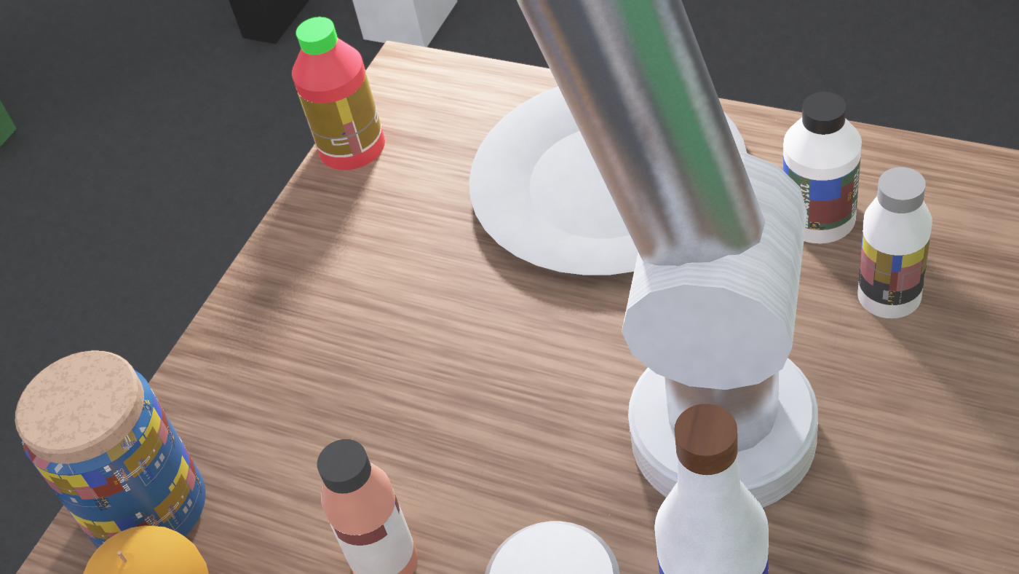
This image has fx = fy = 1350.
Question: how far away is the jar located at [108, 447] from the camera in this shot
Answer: 82.9 cm

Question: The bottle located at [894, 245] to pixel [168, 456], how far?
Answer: 50.0 cm

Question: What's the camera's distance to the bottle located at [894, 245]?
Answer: 90.3 cm

